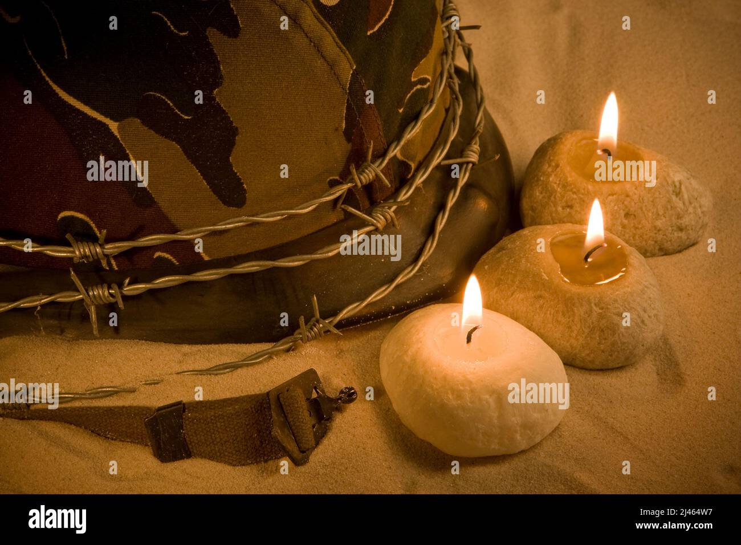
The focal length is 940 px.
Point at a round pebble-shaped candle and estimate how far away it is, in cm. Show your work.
Position in the image: (575, 295)
Edges: (486, 253), (659, 333)
Apparent span = √((659 − 486)² + (333 − 253)²) = 191 px
Real span ≈ 9.1 cm
Distance from the camera = focal length × real span / apparent span = 940 × 9.1 / 191 = 44.8 cm
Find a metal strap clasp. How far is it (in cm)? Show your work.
Position in the image: (313, 408)
Edges: (283, 448), (321, 380)
Apparent span = √((321 − 283)² + (448 − 380)²) = 78 px
Real span ≈ 3.5 cm
Distance from the camera = focal length × real span / apparent span = 940 × 3.5 / 78 = 42.2 cm
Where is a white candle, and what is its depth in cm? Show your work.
Position in the image: (472, 382)
Edges: (382, 350), (564, 411)
Apparent span = √((564 − 382)² + (411 − 350)²) = 192 px
Real span ≈ 8.4 cm
Distance from the camera = focal length × real span / apparent span = 940 × 8.4 / 192 = 41.1 cm
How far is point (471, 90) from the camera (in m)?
0.532
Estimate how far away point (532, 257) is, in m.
0.460
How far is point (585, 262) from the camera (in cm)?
45.5
